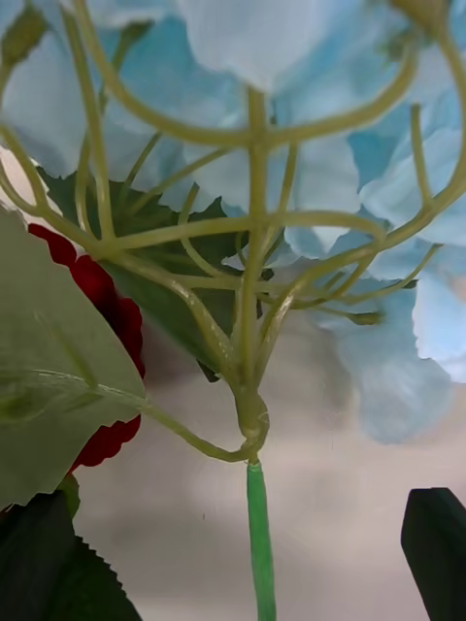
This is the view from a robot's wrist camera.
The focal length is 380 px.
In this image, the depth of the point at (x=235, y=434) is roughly 139 millimeters.
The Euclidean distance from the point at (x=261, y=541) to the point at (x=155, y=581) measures 48 millimeters.
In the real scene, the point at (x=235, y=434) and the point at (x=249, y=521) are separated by 34 millimeters, point to point.
